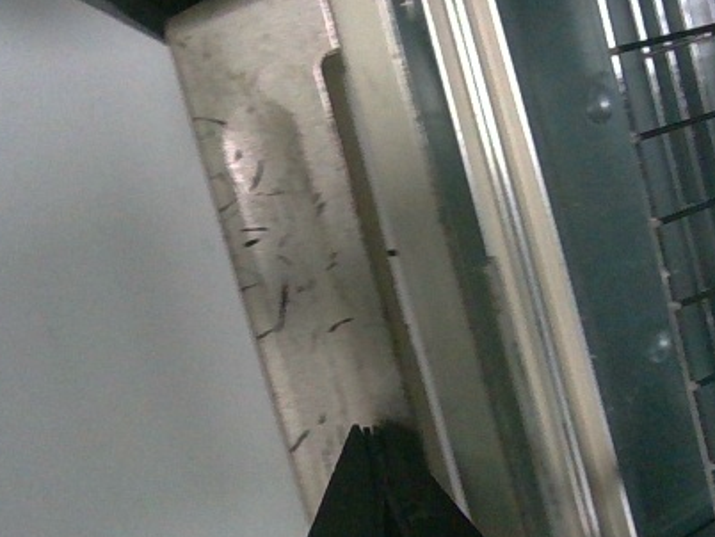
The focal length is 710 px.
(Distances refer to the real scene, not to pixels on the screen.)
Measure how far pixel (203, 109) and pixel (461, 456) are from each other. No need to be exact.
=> About 6 centimetres.
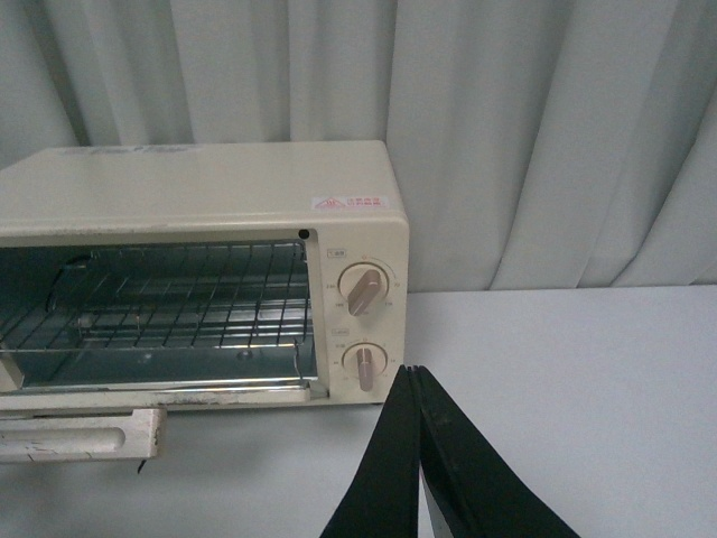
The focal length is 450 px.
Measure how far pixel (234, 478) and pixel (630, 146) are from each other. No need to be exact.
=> About 51 centimetres.
